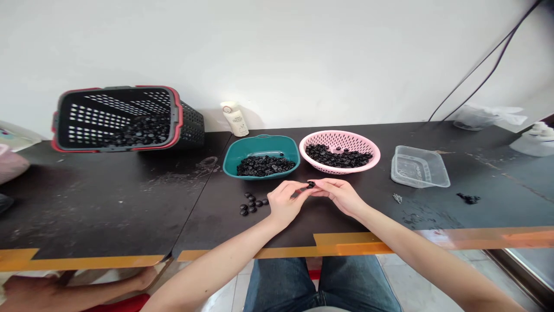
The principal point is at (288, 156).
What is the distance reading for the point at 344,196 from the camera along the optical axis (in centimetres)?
26.3

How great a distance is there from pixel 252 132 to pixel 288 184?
47.0cm

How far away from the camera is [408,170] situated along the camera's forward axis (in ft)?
1.447

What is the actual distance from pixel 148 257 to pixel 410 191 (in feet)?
2.156

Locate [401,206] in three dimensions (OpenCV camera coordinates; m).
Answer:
(0.292, 0.171, 0.354)

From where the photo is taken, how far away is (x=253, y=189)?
1.363 ft

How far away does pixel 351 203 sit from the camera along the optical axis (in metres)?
0.266

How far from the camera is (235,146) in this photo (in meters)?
0.451

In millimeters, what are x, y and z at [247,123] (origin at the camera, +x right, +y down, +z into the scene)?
(-192, -198, 628)

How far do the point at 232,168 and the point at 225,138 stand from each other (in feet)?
0.960

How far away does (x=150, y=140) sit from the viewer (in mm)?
451

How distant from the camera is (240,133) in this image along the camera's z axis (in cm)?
59.8

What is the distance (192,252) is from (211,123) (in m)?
0.577

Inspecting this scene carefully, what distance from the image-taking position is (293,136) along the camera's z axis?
2.213 ft

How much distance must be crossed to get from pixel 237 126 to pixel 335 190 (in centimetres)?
49.3

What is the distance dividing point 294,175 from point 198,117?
1.548ft

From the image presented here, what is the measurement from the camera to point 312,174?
1.611ft

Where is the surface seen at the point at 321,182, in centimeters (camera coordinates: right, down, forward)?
(6.7, 7.1, 28.3)

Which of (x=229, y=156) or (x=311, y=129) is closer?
(x=229, y=156)
